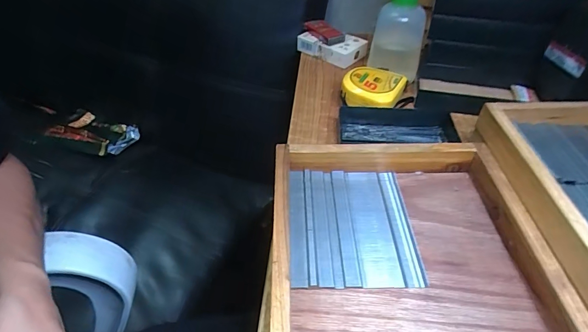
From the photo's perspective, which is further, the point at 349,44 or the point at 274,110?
the point at 274,110

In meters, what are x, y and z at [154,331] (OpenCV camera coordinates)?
(-0.185, 0.219, 0.482)

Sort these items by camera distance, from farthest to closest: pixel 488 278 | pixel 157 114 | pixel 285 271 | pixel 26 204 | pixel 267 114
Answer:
pixel 157 114
pixel 267 114
pixel 26 204
pixel 488 278
pixel 285 271

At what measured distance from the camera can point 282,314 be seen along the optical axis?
228 mm

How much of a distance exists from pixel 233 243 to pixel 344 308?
52.0 centimetres

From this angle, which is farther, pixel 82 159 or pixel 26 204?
pixel 82 159

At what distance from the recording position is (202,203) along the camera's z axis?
0.811 metres

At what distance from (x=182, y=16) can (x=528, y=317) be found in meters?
1.032

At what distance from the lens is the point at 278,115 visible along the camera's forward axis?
838mm

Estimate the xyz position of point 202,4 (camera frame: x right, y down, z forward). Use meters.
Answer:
(-0.229, -0.404, 0.910)

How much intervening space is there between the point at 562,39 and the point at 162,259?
0.709 m

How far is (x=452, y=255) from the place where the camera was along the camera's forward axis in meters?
0.292

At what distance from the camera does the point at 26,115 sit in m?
1.125

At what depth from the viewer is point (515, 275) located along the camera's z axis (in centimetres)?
27.8

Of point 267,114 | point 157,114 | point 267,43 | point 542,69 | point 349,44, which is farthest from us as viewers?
point 157,114

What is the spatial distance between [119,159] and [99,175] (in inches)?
2.49

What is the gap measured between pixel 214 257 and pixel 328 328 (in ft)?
1.710

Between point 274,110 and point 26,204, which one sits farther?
point 274,110

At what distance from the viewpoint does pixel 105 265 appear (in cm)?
42.7

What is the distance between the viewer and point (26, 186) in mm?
334

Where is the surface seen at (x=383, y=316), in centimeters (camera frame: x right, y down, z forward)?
(6.3, 10.5, 25.5)

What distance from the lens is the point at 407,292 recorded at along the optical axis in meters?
0.267

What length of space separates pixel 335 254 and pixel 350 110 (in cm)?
18.2
